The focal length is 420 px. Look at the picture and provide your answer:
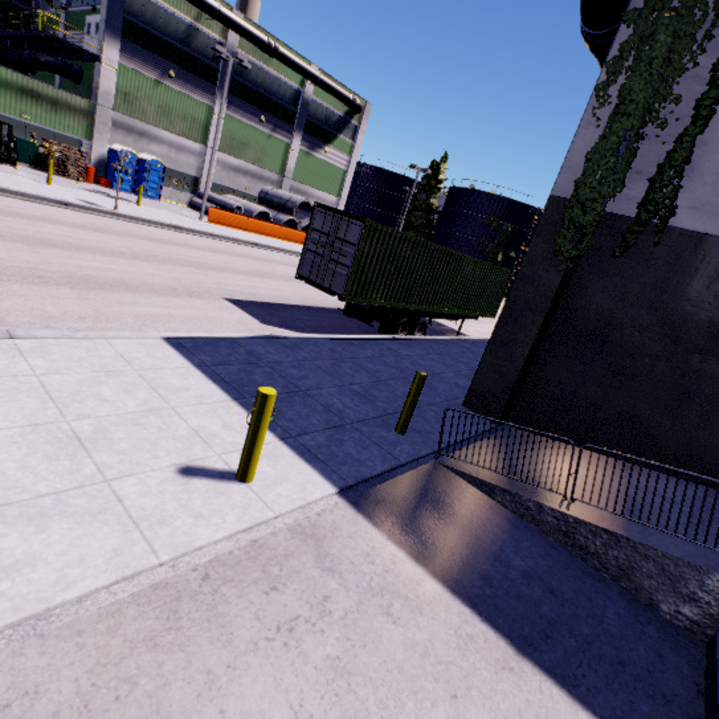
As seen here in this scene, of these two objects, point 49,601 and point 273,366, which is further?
point 273,366

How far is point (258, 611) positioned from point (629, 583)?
15.4ft

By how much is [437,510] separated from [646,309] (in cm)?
583

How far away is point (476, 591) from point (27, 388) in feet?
19.6

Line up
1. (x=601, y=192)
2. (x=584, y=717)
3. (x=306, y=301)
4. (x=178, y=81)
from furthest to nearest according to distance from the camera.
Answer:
(x=178, y=81), (x=306, y=301), (x=601, y=192), (x=584, y=717)

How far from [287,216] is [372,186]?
36759 mm

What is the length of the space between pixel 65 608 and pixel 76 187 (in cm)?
2974

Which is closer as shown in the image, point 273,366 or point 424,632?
point 424,632

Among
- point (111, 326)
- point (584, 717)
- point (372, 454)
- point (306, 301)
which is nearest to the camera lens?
point (584, 717)

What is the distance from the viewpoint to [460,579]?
4.64m

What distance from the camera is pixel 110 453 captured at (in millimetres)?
4891

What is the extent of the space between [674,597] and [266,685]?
4.92 m

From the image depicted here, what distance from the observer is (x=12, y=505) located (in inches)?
153

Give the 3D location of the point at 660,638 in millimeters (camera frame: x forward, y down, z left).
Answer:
(4646, 3199, -3449)

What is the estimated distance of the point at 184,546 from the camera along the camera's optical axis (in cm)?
399

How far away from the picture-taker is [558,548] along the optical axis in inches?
225

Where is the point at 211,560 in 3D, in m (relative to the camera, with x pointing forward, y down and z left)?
(3.97, 1.86, 1.36)

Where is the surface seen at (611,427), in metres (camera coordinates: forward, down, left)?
(8.38, 1.38, -5.15)

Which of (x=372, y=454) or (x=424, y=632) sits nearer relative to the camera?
(x=424, y=632)

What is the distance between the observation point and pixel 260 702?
2.98 metres

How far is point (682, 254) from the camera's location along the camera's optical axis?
7532 millimetres

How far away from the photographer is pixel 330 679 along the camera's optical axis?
325cm

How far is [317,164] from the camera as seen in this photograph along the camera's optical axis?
44219mm
